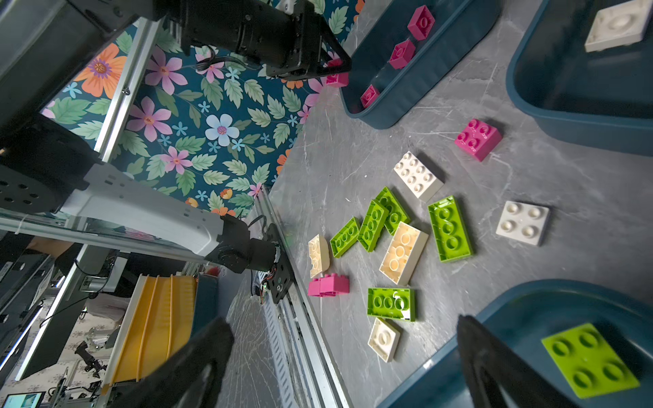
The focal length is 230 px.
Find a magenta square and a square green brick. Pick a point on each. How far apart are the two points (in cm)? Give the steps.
Magenta square: at (479, 138), depth ≈ 24.5 cm
Square green brick: at (450, 231), depth ≈ 24.9 cm
Offset across the image ≈ 9.9 cm
Depth offset = 24.9 − 24.5 = 0.4 cm
Distance = √(offset across the image² + depth offset²) = √(9.9² + 0.4²) = 9.9 cm
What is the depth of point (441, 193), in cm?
27.8
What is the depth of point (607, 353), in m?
0.137
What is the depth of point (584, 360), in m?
0.143
